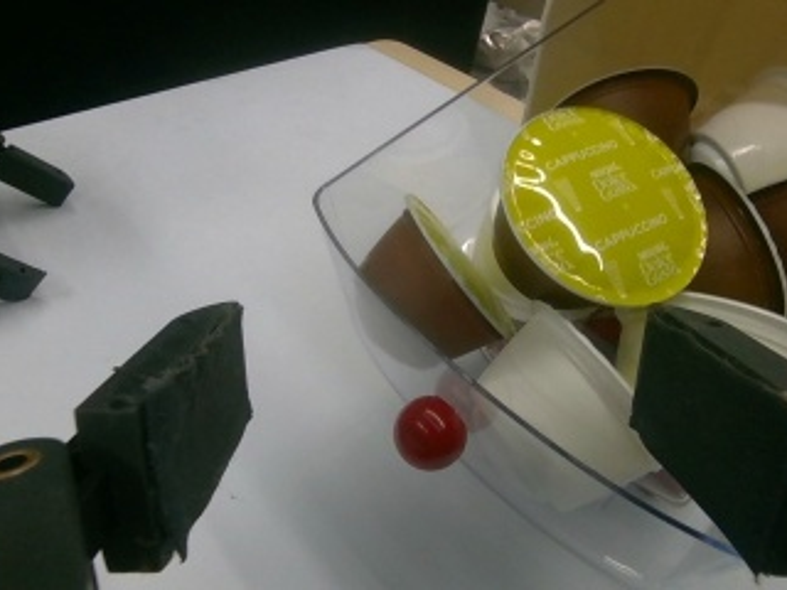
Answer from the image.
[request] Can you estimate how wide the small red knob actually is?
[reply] about 1.6 cm
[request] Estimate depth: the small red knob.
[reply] about 11.6 cm
